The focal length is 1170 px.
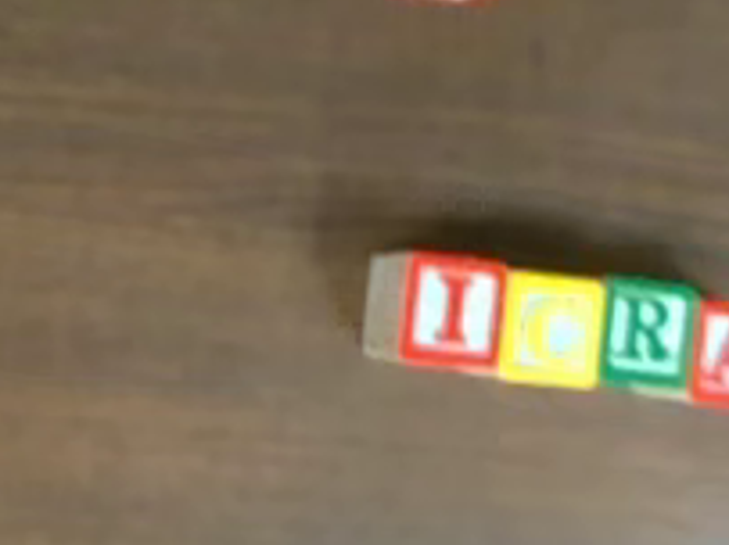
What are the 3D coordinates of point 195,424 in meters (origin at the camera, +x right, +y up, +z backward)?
(-0.049, -0.044, -0.329)

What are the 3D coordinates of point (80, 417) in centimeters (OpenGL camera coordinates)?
(-7.9, -4.0, -31.9)

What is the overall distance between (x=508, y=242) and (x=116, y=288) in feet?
0.393

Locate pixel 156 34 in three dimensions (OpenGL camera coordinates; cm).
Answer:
(-5.9, 6.7, -32.7)

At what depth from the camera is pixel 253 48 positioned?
0.336m

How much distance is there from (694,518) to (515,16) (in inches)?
6.69

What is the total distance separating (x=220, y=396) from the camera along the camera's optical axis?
33.1 centimetres

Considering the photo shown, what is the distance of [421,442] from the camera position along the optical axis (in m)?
0.352

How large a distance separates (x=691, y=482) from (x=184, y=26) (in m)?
0.214

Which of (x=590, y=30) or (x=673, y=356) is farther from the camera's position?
(x=590, y=30)

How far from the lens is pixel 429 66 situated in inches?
13.91

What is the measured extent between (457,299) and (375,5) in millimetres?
92

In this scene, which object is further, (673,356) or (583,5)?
(583,5)

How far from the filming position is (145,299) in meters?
0.324

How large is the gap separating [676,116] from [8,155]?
0.208m

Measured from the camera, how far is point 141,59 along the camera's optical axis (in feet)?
1.066

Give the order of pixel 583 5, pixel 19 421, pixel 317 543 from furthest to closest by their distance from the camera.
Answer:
pixel 583 5 → pixel 317 543 → pixel 19 421

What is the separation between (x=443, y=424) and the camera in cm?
35.4

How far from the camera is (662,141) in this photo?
37.9 cm

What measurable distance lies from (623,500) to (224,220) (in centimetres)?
15.5

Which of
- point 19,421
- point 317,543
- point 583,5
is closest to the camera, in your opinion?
point 19,421

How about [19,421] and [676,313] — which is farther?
[676,313]

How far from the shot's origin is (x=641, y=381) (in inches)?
13.44
